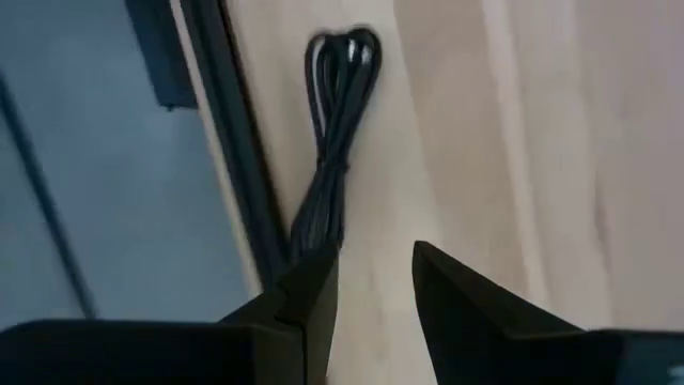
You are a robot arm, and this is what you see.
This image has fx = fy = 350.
### What depth does the camera see the surface at <344, 114> at?
It's roughly 21.2 cm from the lens.

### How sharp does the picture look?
It is rather soft and blurry, with little fine detail.

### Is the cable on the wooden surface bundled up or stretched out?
Bundled up

### Which sits further from the lens, the black frame rail @ <241, 183> or the surface at <205, 216>?
The surface at <205, 216> sits farther back.

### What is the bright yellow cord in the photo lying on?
The cord is black, and it's on a wooden surface

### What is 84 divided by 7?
12

